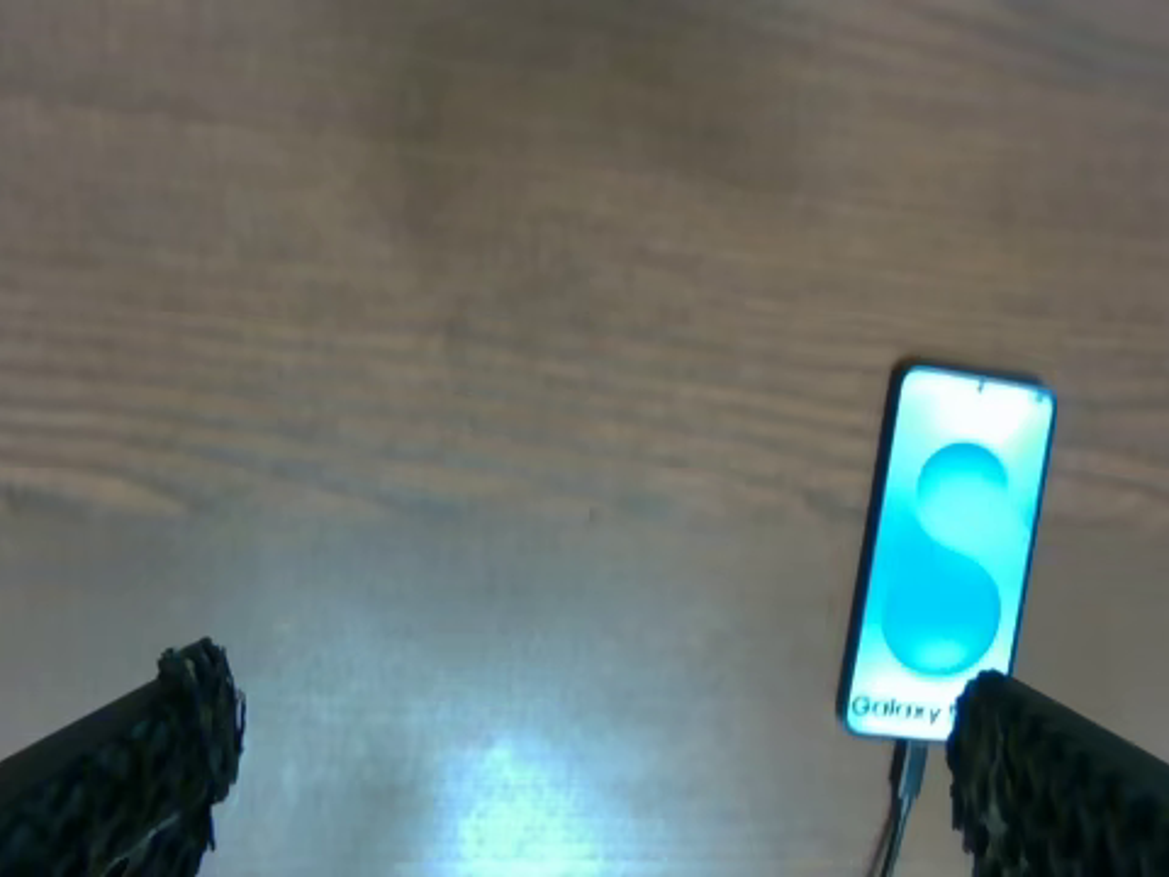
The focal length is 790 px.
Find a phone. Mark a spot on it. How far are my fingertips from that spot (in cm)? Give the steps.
Where the fingertips would meet: pixel (587, 719), depth ≈ 9.5 cm
Phone: pixel (970, 417), depth ≈ 33.4 cm
Forward = object depth - fingertip depth = 33.4 - 9.5 = 23.9 cm
Right of the fingertips ≈ 16.0 cm
Down from the fingertips ≈ -4.3 cm
Straight-line distance = √(forward² + right² + down²) = √(23.9² + 16.0² + (-4.3)²) = 29.1 cm
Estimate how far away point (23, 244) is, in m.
0.278
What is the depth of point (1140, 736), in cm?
36.8
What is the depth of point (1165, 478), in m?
0.364
